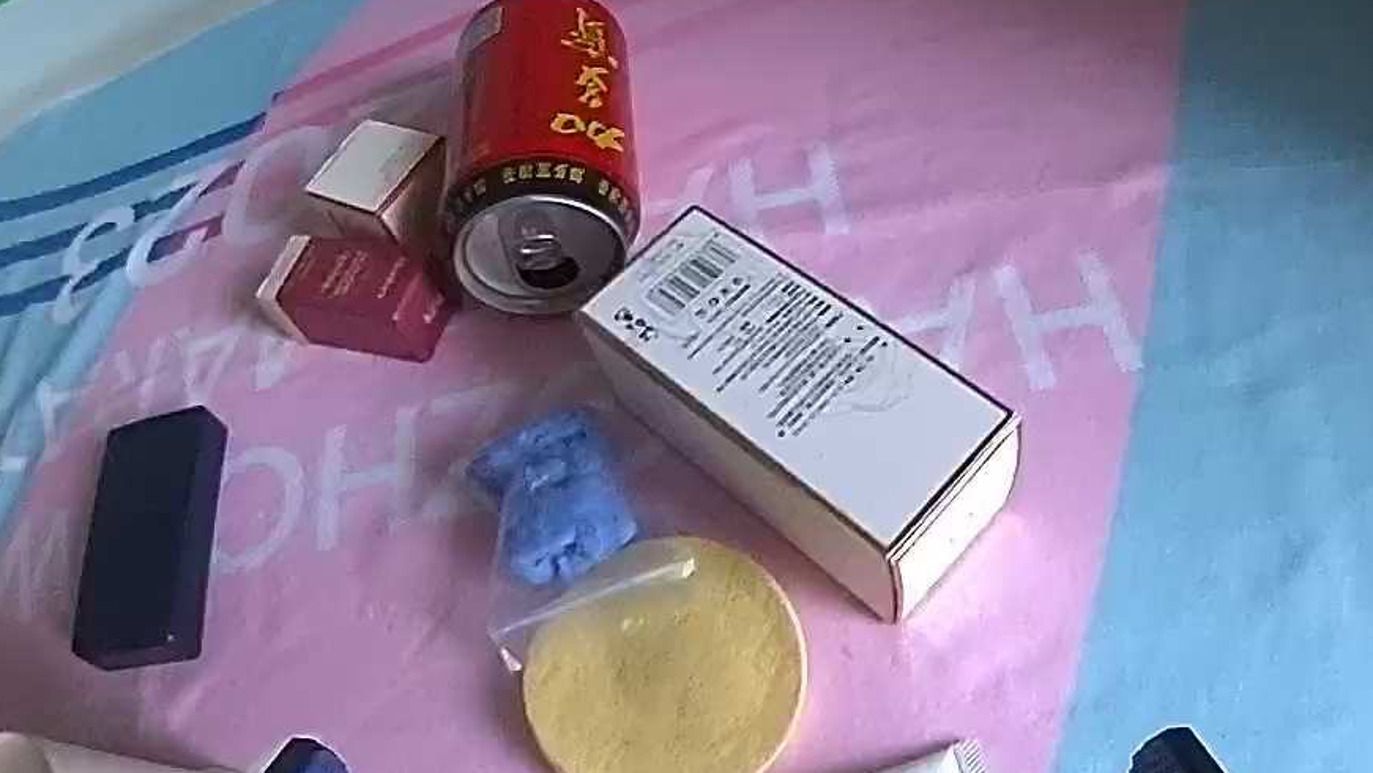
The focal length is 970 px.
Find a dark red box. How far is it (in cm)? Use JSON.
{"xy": [357, 298], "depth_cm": 30.4}
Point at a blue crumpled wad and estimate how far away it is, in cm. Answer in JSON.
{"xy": [554, 496], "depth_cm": 26.0}
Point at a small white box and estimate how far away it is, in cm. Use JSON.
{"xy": [372, 172], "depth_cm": 31.3}
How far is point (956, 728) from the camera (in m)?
0.238
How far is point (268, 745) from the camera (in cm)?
26.7
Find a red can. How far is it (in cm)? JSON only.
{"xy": [546, 133], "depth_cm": 27.3}
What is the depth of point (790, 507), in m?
0.239
